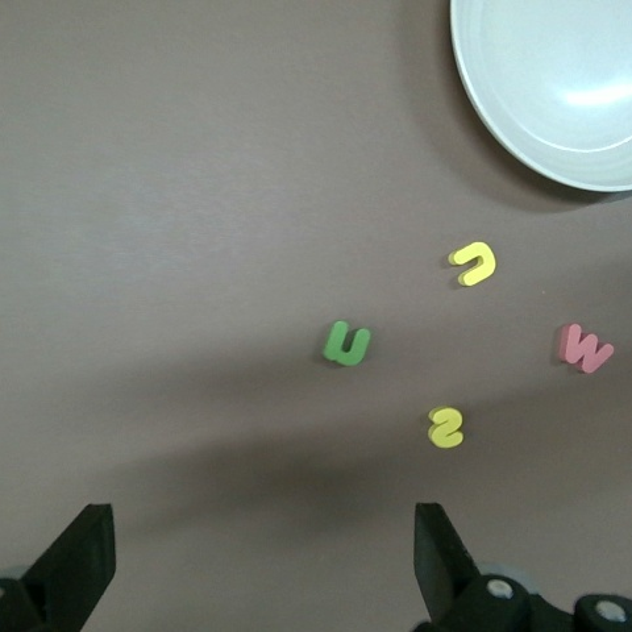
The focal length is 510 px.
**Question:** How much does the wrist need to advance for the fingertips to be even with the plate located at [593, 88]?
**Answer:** 169 mm

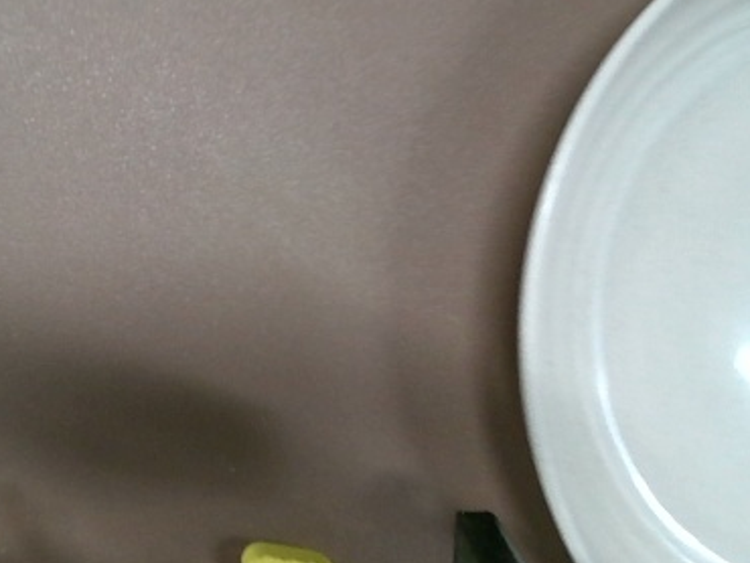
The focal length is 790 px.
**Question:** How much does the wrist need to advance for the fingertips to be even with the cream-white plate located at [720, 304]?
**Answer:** 27 mm

